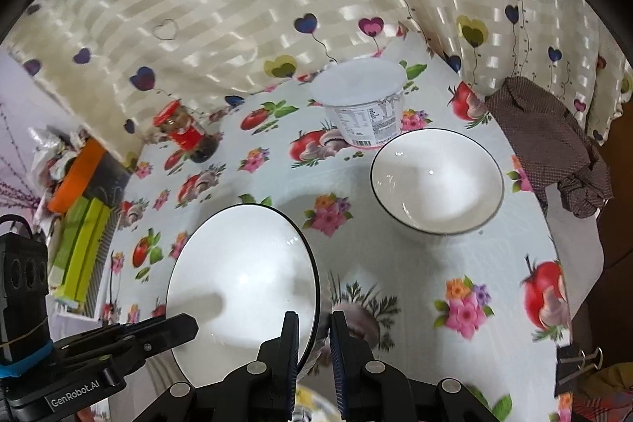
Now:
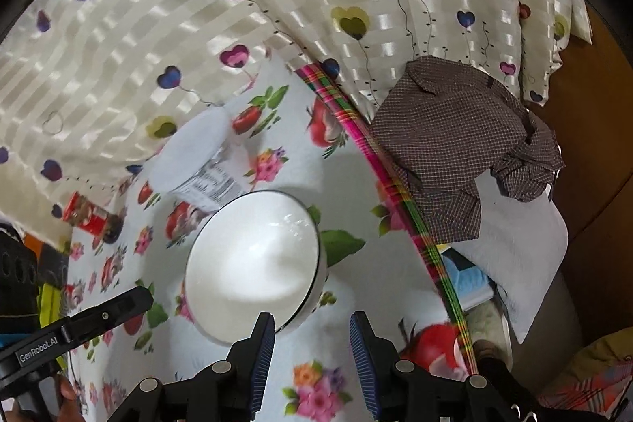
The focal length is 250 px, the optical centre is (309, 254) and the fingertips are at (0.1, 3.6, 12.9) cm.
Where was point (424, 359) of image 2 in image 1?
[540, 287]
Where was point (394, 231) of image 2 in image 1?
[524, 191]
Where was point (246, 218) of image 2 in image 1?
[438, 146]
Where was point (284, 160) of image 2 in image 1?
[427, 121]
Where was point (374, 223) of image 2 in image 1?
[509, 183]
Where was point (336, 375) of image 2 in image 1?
[482, 291]
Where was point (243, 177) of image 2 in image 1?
[400, 122]
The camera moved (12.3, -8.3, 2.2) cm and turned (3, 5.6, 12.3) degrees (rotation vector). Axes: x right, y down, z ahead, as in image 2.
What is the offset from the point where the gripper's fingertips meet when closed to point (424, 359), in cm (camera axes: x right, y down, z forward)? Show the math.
Match in image 1: (540, 287)
Lens distortion: too large to triangulate
Depth ≈ 15.8 cm
Right of the camera ≈ 8.4 cm
Down from the camera ≈ 7.7 cm
From the fingertips = (right, down, depth) − fingertips = (8.4, 7.7, 15.8) − (0.1, 3.6, 12.9) = (8.3, 4.1, 2.9) cm
Between the fingers? no
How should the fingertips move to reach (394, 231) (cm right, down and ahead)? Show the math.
Match in image 1: (524, 191)
Lens distortion: too large to triangulate
Depth ≈ 18.9 cm
Right of the camera ≈ 6.7 cm
Down from the camera ≈ -1.8 cm
From the fingertips = (right, down, depth) − fingertips = (6.7, -1.8, 18.9) − (0.1, 3.6, 12.9) = (6.6, -5.4, 6.0) cm
Between the fingers? no
